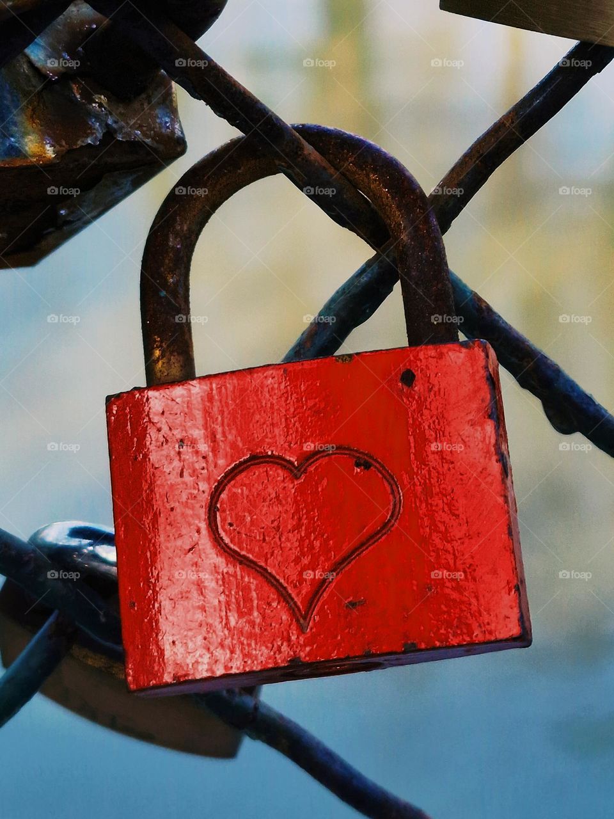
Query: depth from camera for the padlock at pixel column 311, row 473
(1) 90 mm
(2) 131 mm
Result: 2
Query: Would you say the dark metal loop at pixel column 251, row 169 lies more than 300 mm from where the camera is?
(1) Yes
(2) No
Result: 2
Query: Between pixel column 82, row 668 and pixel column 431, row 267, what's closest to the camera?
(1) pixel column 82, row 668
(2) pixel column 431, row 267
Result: 2
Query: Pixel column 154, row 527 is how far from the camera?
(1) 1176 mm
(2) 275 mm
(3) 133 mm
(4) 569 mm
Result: 3
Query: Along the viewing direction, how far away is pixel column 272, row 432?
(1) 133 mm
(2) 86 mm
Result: 1
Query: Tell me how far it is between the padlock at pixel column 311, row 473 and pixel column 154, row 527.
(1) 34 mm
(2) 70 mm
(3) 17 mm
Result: 3
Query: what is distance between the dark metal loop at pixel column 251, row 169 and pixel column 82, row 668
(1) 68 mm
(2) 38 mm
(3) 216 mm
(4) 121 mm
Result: 1
